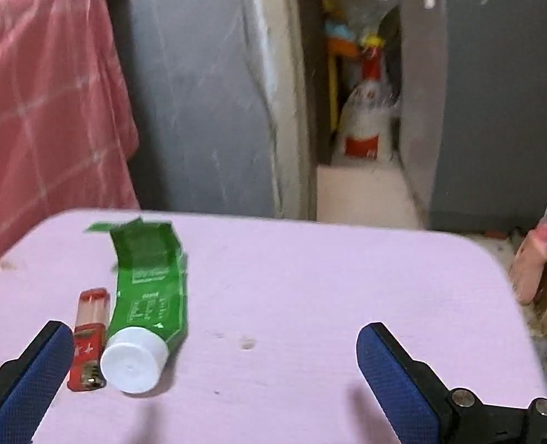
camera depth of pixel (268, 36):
17 in
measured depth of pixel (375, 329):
4 in
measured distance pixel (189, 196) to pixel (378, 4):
52 in
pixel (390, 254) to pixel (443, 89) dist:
28 in
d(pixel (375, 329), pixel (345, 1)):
64 in
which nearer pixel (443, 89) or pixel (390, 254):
Pixel (390, 254)
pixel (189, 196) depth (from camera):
25 in
